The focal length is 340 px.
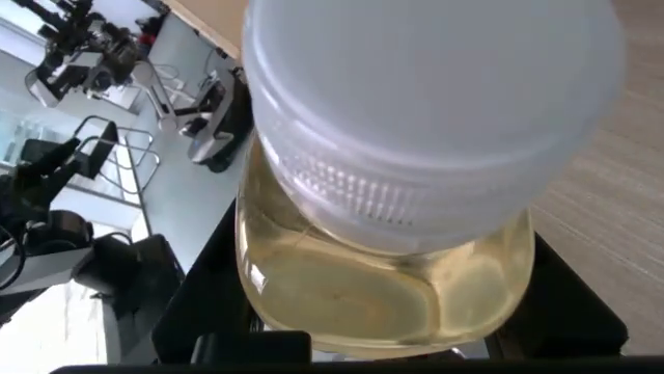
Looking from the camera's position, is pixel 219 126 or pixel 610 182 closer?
pixel 610 182

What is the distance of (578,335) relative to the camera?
67 mm

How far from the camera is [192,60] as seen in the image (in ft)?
10.07

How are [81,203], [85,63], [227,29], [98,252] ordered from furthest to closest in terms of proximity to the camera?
[81,203], [85,63], [227,29], [98,252]

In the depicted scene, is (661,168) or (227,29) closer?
(661,168)

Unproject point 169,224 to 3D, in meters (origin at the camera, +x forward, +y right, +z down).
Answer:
(2.415, -1.139, 0.280)

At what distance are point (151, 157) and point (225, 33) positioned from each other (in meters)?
2.62

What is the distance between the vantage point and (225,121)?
6.757 ft

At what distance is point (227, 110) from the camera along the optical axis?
6.705ft

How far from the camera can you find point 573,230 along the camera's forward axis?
307mm

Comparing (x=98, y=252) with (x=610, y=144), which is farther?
(x=98, y=252)

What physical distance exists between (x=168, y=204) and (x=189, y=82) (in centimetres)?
109.0

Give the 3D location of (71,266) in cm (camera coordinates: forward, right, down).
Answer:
(48.3, -36.9, 11.6)

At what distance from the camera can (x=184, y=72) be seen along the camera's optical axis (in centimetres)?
307.7

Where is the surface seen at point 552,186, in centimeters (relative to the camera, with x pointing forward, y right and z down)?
(33.2, 21.8, 0.1)

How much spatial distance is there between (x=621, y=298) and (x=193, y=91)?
299.5cm

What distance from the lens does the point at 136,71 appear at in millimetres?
1817

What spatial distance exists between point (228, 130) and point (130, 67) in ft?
1.97

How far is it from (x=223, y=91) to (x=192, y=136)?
36.2cm

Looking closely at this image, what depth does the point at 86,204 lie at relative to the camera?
2.64m

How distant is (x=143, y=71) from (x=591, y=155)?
2.07 metres

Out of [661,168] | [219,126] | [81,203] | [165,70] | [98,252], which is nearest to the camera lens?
[661,168]

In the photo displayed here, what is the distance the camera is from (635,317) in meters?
0.26
